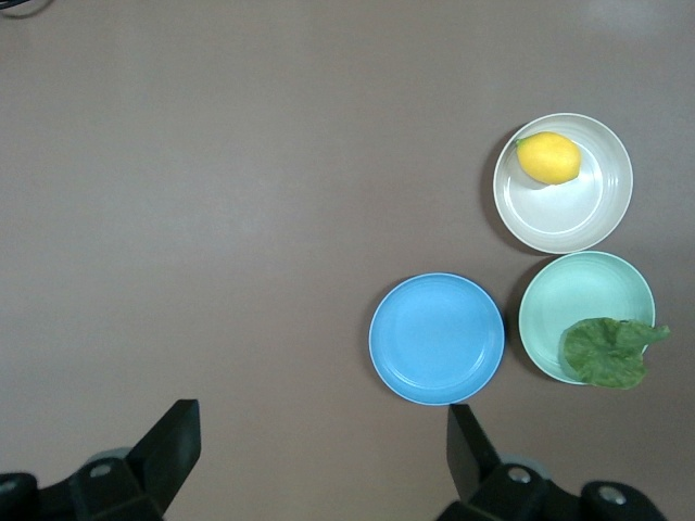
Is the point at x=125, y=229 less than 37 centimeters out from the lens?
No

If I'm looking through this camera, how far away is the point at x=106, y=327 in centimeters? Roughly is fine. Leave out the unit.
65

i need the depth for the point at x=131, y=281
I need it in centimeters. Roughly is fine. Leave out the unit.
64

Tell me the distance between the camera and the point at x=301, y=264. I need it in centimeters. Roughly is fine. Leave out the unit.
63

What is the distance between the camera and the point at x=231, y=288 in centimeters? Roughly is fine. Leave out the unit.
64

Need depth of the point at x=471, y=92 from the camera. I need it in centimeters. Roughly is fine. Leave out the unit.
61

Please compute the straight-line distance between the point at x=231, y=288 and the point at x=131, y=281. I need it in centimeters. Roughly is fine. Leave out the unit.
15

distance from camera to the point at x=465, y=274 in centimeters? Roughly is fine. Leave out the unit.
63

